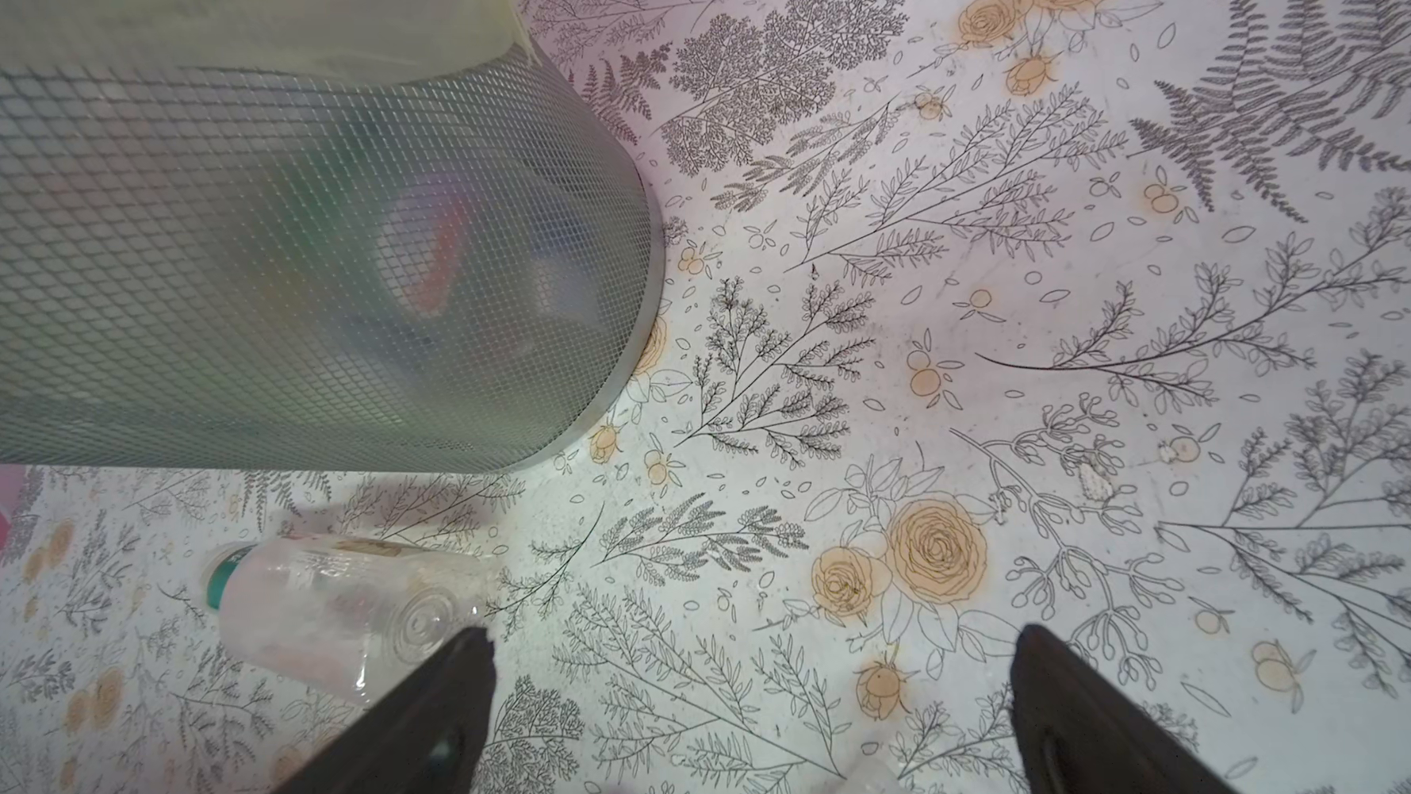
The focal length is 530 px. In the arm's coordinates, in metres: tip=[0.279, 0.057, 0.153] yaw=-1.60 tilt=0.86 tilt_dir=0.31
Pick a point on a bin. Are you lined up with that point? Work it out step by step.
Bin: pixel (247, 222)
Going straight down, the gripper lands at: (881, 604)
Gap right in the picture ≈ -0.123 m
Gap up in the picture ≈ 0.090 m
Picture right, in the arm's axes = (cos(yaw), sin(yaw)) = (cos(-1.60), sin(-1.60)) = (-0.029, -1.000)
Picture up, in the arm's axes = (-sin(yaw), cos(yaw)) = (1.000, -0.029)
Move = gap right * picture right + gap up * picture up = -0.123 * (-0.029, -1.000) + 0.090 * (1.000, -0.029) = (0.094, 0.120) m
Goal = tip + move = (0.279, 0.057) + (0.094, 0.120) = (0.373, 0.177) m
Distance to move = sqrt(0.094^2 + 0.120^2) = 0.152 m
Lined up (within 0.02 m)? 0.152 >= 0.02, so no
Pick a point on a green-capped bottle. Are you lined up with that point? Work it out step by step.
Green-capped bottle: pixel (330, 608)
Going straight down, the gripper lands at: (881, 604)
Gap right in the picture ≈ -0.252 m
Gap up in the picture ≈ -0.005 m
Picture right, in the arm's axes = (cos(yaw), sin(yaw)) = (cos(-1.60), sin(-1.60)) = (-0.029, -1.000)
Picture up, in the arm's axes = (-sin(yaw), cos(yaw)) = (1.000, -0.029)
Move = gap right * picture right + gap up * picture up = -0.252 * (-0.029, -1.000) + (-0.005) * (1.000, -0.029) = (0.002, 0.252) m
Goal = tip + move = (0.279, 0.057) + (0.002, 0.252) = (0.281, 0.309) m
Distance to move = sqrt(0.002^2 + 0.252^2) = 0.252 m
Lined up (within 0.02 m)? 0.252 >= 0.02, so no
